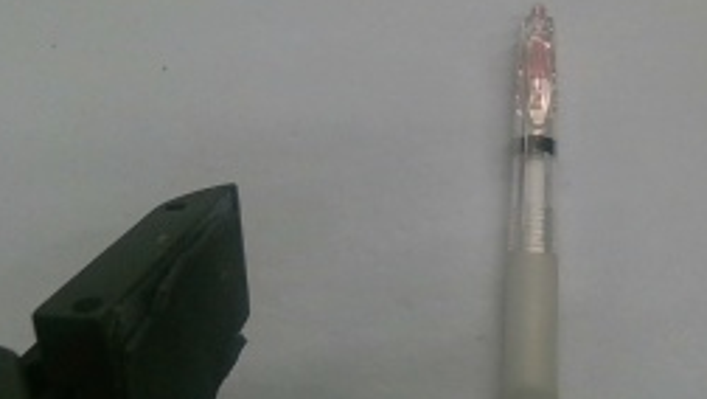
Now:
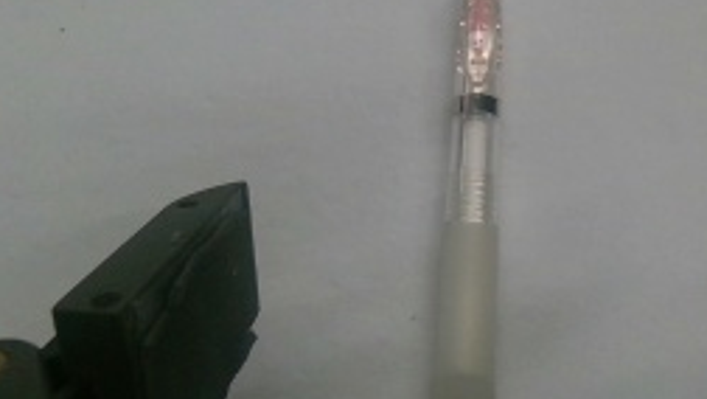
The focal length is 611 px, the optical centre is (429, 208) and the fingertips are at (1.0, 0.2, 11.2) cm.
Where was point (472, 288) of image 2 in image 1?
[536, 310]
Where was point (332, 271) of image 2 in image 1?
[405, 293]
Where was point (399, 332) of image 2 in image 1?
[466, 350]
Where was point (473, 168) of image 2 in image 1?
[533, 203]
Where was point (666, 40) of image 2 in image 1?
[705, 85]
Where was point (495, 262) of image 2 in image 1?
[555, 288]
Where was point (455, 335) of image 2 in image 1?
[521, 353]
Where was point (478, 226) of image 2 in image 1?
[540, 255]
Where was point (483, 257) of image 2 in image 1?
[545, 283]
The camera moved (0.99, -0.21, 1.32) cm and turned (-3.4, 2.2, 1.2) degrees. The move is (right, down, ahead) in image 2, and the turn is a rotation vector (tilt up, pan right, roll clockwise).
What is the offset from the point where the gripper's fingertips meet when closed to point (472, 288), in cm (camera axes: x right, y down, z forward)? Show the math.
Match in image 1: (536, 310)
Lens distortion: small
Without the rotation = (536, 310) rotated by (3.4, -2.2, -1.2) degrees = (513, 271)
Shift in x = 513 - 472 = 41 px
Pixels from centre = 513 - 429 = 84 px
Depth = (focal length * move right - pixels from centre * move ahead) / shift = (611 * 0.99 - 84 * 1.32) / 41 = (604.89 - 110.88) / 41 = 494.01 / 41 = 12.0 cm
Right of the camera = (x - centre x) * depth / focal length = (472 - 429) * 12.0 / 611 = 0.8 cm
Down from the camera = (y - centre y) * depth / focal length = (288 - 208) * 12.0 / 611 = 1.6 cm
From the fingertips = (right, down, depth) - fingertips = (0.8, 1.6, 12.0) - (1.0, 0.2, 11.2) = (-0.2, 1.4, 0.8) cm
Would the fingertips close on that exact spot? maybe
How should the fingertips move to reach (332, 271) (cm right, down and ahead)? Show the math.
Match in image 1: (405, 293)
Lens distortion: small
Without the rotation = (405, 293) rotated by (3.4, -2.2, -1.2) degrees = (383, 257)
Shift in x = 383 - 332 = 51 px
Pixels from centre = 383 - 429 = -46 px
Depth = (focal length * move right - pixels from centre * move ahead) / shift = (611 * 0.99 - (-46) * 1.32) / 51 = (604.89 - (-60.72)) / 51 = 665.61 / 51 = 13.1 cm
Right of the camera = (x - centre x) * depth / focal length = (332 - 429) * 13.1 / 611 = -2.1 cm
Down from the camera = (y - centre y) * depth / focal length = (271 - 208) * 13.1 / 611 = 1.4 cm
From the fingertips = (right, down, depth) - fingertips = (-2.1, 1.4, 13.1) - (1.0, 0.2, 11.2) = (-3.1, 1.2, 1.9) cm
Would the fingertips close on that exact spot? no
